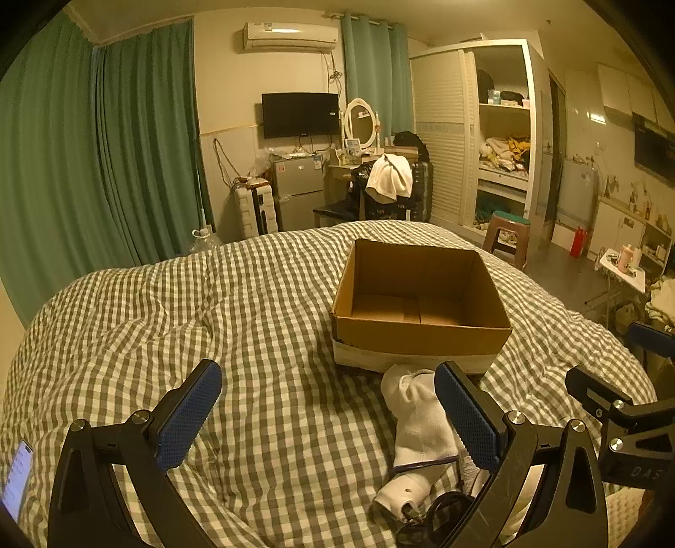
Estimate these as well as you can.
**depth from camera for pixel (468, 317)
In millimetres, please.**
The depth is 389 millimetres.

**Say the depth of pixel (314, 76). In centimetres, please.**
186.5 centimetres.

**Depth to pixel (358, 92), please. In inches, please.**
About 82.2 inches.

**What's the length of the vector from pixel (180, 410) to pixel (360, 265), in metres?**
0.387 metres

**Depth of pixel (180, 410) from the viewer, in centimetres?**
It's 7.1 centimetres away.

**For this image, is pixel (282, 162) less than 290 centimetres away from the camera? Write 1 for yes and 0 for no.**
1

